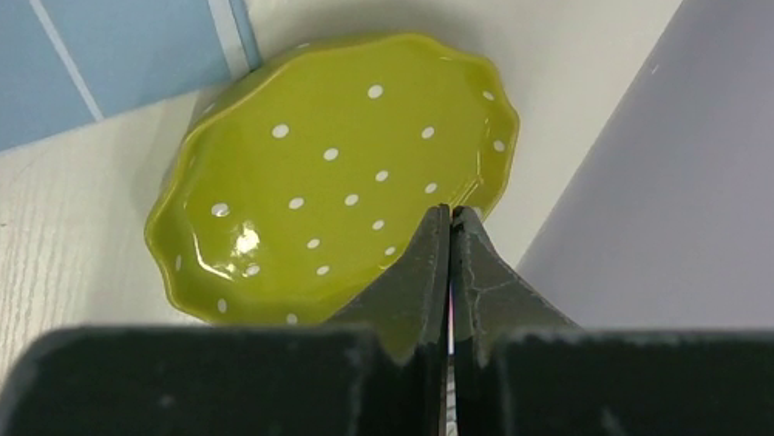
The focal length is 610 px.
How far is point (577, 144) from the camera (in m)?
0.426
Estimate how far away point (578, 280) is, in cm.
52.7
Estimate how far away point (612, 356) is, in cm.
3.3
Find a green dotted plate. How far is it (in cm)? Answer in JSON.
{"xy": [306, 178], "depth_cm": 29.6}
